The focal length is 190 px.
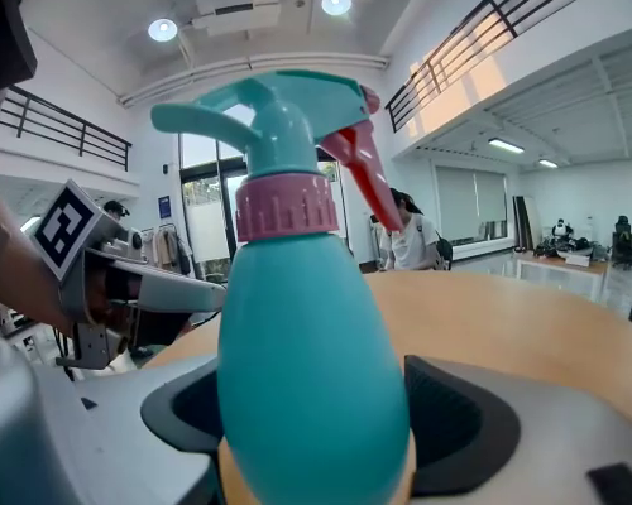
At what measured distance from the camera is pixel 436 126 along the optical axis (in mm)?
2307

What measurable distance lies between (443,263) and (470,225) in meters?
4.747

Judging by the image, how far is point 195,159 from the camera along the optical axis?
11.843ft

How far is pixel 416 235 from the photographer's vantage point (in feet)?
3.789

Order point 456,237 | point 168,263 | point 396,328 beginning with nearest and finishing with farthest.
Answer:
point 396,328 < point 168,263 < point 456,237

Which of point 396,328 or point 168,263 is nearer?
point 396,328

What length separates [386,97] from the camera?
3544mm

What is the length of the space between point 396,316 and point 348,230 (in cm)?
365.6

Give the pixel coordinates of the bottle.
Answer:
[302,357]

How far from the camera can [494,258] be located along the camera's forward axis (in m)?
4.262

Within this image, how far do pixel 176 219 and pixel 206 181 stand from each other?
3.298ft

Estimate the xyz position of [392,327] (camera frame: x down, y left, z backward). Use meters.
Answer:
(0.152, -0.154, -0.353)

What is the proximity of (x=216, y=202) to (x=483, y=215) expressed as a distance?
22.947 ft

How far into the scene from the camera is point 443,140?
322.0cm

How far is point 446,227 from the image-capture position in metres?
4.279

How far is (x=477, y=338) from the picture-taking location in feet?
0.818

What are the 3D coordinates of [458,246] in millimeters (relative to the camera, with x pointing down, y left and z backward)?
(-191, -3792, -4385)

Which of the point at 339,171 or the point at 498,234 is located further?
the point at 498,234
